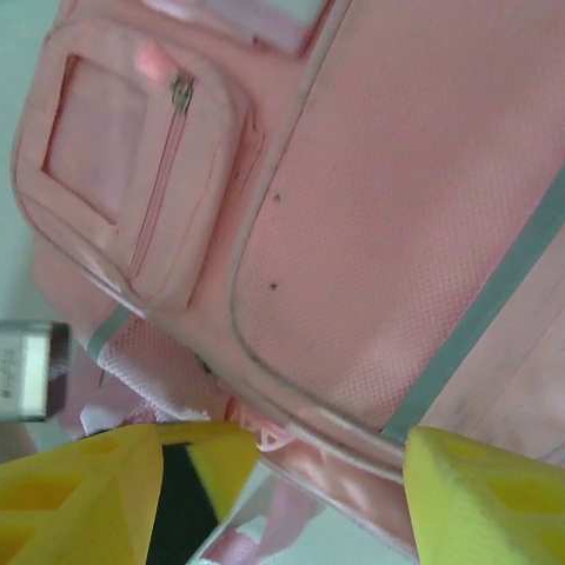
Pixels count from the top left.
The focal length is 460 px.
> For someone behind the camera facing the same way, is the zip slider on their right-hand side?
No
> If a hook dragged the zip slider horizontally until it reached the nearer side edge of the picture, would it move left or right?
Left
